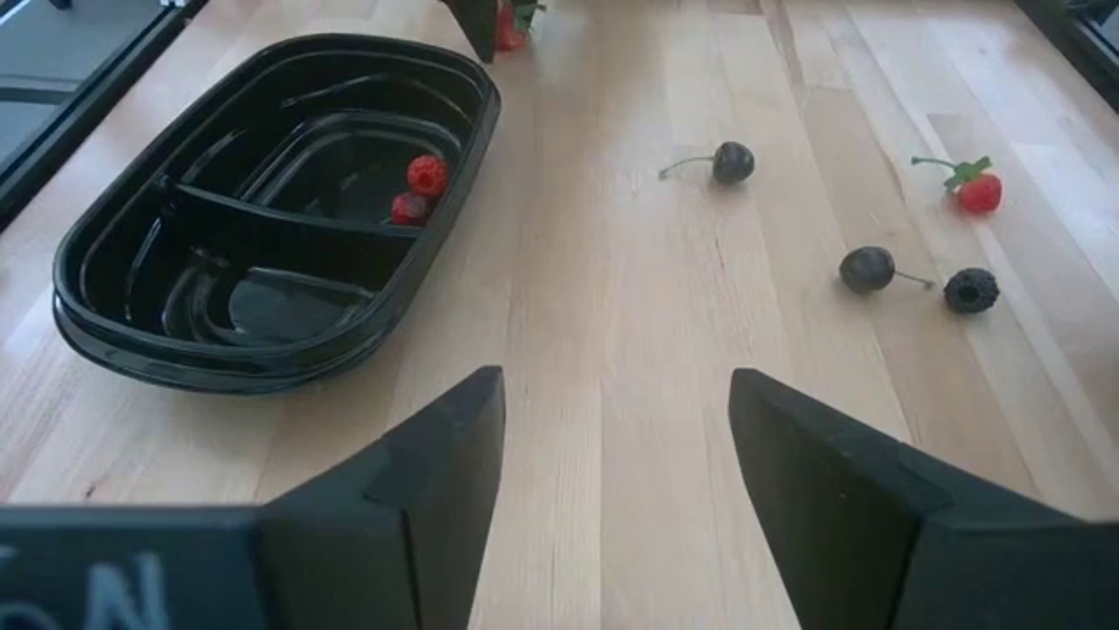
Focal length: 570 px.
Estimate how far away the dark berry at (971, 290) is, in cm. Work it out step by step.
Physical size ≈ 2.3 cm
Opposite edges: (964, 270), (978, 311)
Size in pixels = sqrt((978 - 964)^2 + (311 - 270)^2) = 43 px
Distance = focal length * physical size / size in pixels = 570 * 2.3 / 43 = 30.5 cm
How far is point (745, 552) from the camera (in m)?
0.226
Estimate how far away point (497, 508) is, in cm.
23.2
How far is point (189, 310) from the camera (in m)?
0.262
